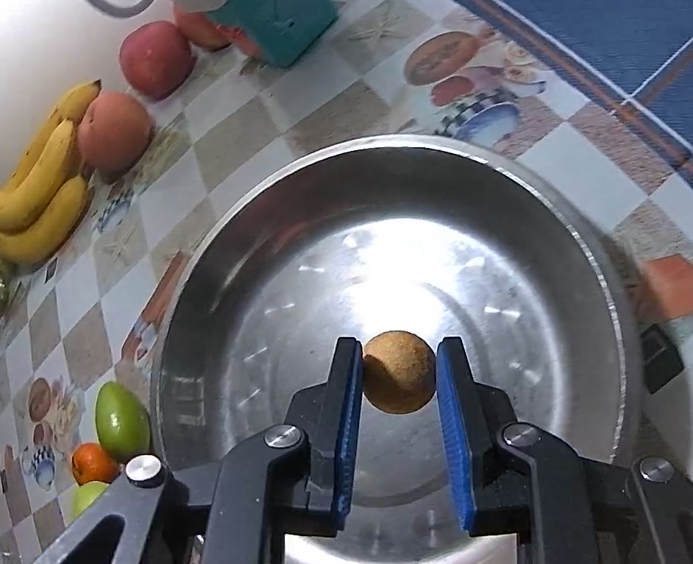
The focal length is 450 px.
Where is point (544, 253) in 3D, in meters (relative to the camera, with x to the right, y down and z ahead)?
(0.084, -0.011, 0.178)

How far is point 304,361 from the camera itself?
9.15 inches

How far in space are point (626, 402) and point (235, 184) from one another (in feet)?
0.859

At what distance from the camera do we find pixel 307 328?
23.7 centimetres

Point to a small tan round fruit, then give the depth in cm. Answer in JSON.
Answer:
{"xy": [398, 372], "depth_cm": 12.8}

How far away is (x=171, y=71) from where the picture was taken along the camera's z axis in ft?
1.217

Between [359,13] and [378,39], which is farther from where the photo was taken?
[359,13]

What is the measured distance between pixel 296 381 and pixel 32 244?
35.0cm

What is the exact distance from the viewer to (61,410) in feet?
1.059

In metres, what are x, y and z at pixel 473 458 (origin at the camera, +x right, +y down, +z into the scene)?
(0.023, 0.033, 0.077)

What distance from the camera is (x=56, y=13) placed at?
34.6 cm

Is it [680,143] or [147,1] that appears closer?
[680,143]

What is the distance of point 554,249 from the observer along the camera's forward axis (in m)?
0.171

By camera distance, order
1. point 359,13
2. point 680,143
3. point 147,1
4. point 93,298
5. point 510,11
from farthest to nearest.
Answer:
point 93,298 → point 359,13 → point 510,11 → point 147,1 → point 680,143

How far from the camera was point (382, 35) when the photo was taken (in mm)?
284

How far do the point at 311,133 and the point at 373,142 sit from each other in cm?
8.0

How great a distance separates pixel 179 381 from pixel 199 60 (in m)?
0.321

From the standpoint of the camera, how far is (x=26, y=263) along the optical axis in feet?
1.446
